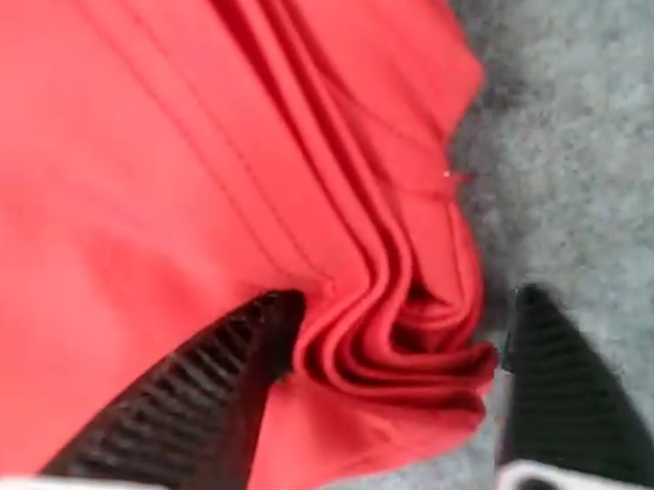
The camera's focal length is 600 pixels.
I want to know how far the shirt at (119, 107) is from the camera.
around 11.0 centimeters

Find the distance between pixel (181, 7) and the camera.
around 10.0 centimeters

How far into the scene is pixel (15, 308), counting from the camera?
around 13.0 centimeters

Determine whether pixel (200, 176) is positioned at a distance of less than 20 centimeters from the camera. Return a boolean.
true

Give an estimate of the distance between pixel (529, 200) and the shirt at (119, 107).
around 7.6 centimeters

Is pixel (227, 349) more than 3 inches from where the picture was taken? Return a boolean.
true

